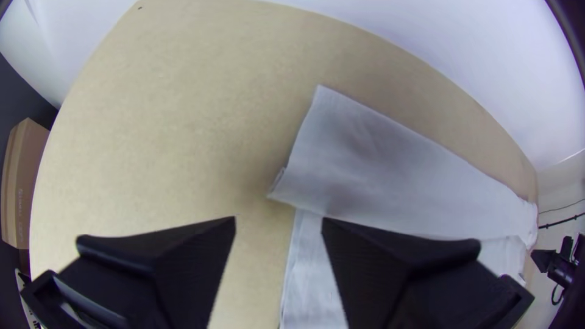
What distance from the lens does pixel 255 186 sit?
0.148 m

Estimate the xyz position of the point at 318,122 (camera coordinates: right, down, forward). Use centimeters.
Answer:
(3.2, -3.6, 17.0)

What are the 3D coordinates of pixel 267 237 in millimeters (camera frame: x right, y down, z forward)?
(-8, 49, 141)

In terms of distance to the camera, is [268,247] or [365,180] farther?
[365,180]

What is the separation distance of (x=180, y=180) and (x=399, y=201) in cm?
18.1

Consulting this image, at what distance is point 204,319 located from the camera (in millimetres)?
68

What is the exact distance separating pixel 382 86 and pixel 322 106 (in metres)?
0.085

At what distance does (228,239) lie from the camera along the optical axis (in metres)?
0.099

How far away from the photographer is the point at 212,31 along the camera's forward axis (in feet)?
0.593

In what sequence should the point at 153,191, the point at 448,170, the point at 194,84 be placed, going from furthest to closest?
the point at 448,170 > the point at 194,84 > the point at 153,191

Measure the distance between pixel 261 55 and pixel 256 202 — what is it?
13.6 cm

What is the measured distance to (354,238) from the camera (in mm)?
70

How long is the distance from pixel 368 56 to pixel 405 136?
102 mm

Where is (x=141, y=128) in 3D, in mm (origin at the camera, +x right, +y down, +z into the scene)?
(-113, -32, 145)

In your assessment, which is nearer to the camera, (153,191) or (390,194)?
(153,191)

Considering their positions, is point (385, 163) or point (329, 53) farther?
point (329, 53)

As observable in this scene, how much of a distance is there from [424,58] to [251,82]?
27.7 centimetres

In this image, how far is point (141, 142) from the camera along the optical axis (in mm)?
142

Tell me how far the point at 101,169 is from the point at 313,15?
0.283 meters

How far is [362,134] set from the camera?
0.174 metres

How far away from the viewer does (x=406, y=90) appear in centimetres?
20.3

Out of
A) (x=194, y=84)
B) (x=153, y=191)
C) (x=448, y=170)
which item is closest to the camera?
(x=153, y=191)

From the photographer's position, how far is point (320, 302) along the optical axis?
13.2 centimetres
